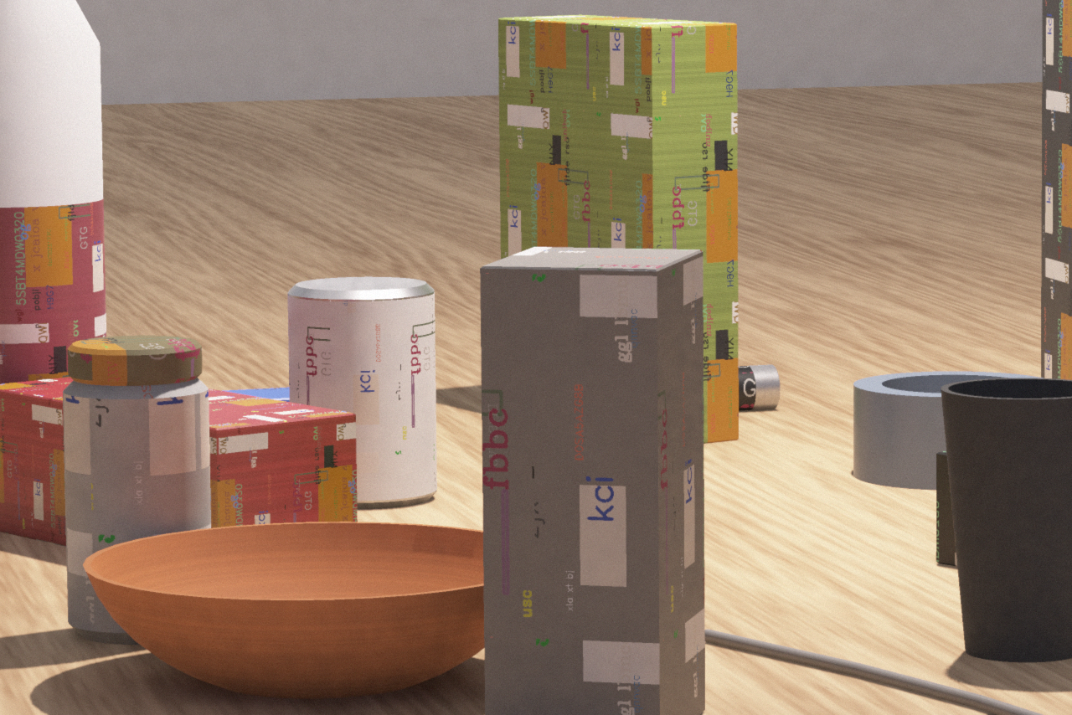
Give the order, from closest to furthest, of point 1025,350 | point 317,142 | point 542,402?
point 542,402 → point 1025,350 → point 317,142

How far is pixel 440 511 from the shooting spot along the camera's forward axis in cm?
216.3

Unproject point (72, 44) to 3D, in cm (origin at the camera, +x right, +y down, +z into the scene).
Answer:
(-22.8, -15.4, 213.7)

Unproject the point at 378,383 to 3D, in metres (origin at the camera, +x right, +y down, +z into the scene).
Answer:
(-0.078, 0.013, 2.160)

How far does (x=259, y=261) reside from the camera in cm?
341.7

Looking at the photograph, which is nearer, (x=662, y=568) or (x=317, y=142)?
(x=662, y=568)

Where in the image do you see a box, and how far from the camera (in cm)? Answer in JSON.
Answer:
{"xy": [593, 481], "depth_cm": 159.0}

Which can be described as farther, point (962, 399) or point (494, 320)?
point (962, 399)

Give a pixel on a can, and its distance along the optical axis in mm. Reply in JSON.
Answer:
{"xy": [372, 377], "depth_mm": 2159}

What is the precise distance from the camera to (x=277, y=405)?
2032 mm

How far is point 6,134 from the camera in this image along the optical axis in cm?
212.6

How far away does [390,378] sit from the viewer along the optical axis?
216.2 centimetres

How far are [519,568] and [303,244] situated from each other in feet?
6.447

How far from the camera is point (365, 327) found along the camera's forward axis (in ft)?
7.072

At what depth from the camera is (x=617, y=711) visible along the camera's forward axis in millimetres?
1599

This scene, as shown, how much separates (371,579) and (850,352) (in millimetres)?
1024

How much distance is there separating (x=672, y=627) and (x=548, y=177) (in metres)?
0.852

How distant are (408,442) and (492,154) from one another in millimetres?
2350

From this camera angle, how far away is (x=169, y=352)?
71.02 inches
